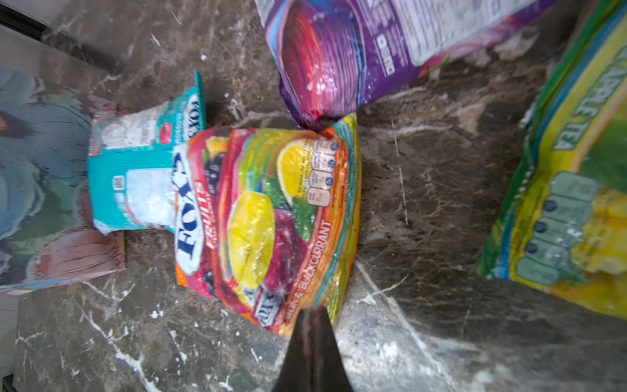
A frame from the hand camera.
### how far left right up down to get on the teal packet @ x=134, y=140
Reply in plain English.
To aim the arm at the teal packet @ x=134, y=140, jog it 160 millimeters to the left and 41 millimeters up.

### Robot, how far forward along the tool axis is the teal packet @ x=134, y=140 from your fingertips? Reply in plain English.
Depth-wise, along the approach, the teal packet @ x=134, y=140 lies in front of the fingers by 129 millimeters.

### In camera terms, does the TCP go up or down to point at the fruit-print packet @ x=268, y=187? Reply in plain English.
In the camera picture, the jaws need to travel toward the fruit-print packet @ x=268, y=187 by going up.

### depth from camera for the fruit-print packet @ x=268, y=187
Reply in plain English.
Along the camera's viewing axis, the fruit-print packet @ x=268, y=187 is 113 millimeters out.

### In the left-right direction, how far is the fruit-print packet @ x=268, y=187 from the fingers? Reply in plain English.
Relative to the jaws, the side-to-side position of the fruit-print packet @ x=268, y=187 is 23 millimeters to the left.

